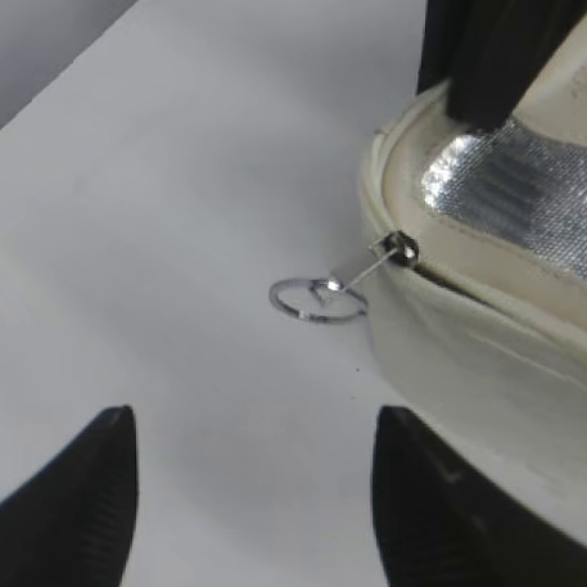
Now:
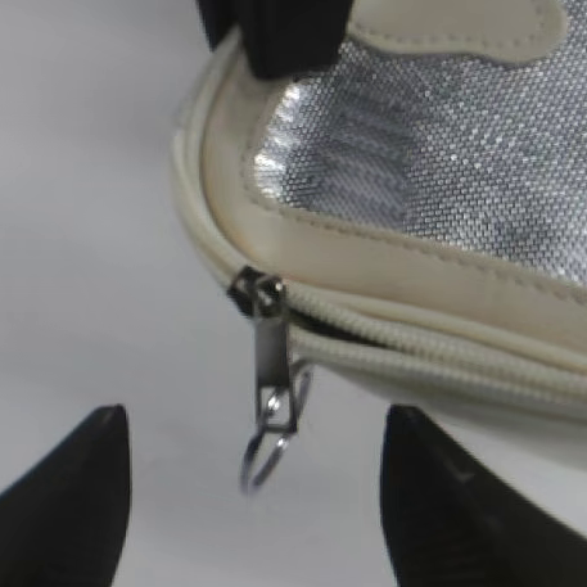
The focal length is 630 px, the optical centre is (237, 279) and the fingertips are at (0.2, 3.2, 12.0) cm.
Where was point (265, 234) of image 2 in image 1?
[414, 222]
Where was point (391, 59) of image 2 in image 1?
[538, 139]
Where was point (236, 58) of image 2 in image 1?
[439, 100]
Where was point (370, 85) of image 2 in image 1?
[517, 151]
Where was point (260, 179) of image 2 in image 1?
[423, 186]
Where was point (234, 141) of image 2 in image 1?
[415, 155]
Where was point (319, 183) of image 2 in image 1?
[463, 203]
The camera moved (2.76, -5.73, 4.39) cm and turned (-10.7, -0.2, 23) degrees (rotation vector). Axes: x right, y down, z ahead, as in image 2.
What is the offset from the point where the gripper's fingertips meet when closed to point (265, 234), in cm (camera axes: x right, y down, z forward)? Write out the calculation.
Match in image 1: (414, 222)
Lens distortion: small
With the camera's turn undone = (414, 222) rotated by (10.7, 0.2, -23) degrees = (362, 34)
Parallax in y = 34 - 234 = -200 px
Pixels from centre = 34 - 279 = -245 px
Depth = (focal length * move down - pixels from centre * move ahead) / parallax = (630 * (-5.73) - (-245) * 4.39) / (-200) = (-3609.9 - (-1075.55)) / (-200) = -2534.35 / (-200) = 12.7 cm
Right of the camera = (x - centre x) * depth / focal length = (265 - 237) * 12.7 / 630 = 0.6 cm
Down from the camera = (y - centre y) * depth / focal length = (234 - 279) * 12.7 / 630 = -0.9 cm
Offset = (right, down, depth) - fingertips = (0.6, -0.9, 12.7) - (0.2, 3.2, 12.0) = (0.4, -4.1, 0.7) cm
Between the fingers? no
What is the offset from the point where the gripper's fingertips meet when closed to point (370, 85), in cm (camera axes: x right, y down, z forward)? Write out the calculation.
Match in image 1: (517, 151)
Lens distortion: small
With the camera's turn undone = (517, 151) rotated by (10.7, 0.2, -23) degrees = (438, -86)
Parallax in y = -86 - 85 = -171 px
Pixels from centre = -86 - 279 = -365 px
Depth = (focal length * move down - pixels from centre * move ahead) / parallax = (630 * (-5.73) - (-365) * 4.39) / (-171) = (-3609.9 - (-1602.35)) / (-171) = -2007.55 / (-171) = 11.7 cm
Right of the camera = (x - centre x) * depth / focal length = (370 - 237) * 11.7 / 630 = 2.5 cm
Down from the camera = (y - centre y) * depth / focal length = (85 - 279) * 11.7 / 630 = -3.6 cm
Offset = (right, down, depth) - fingertips = (2.5, -3.6, 11.7) - (0.2, 3.2, 12.0) = (2.3, -6.8, -0.3) cm
Between the fingers? no
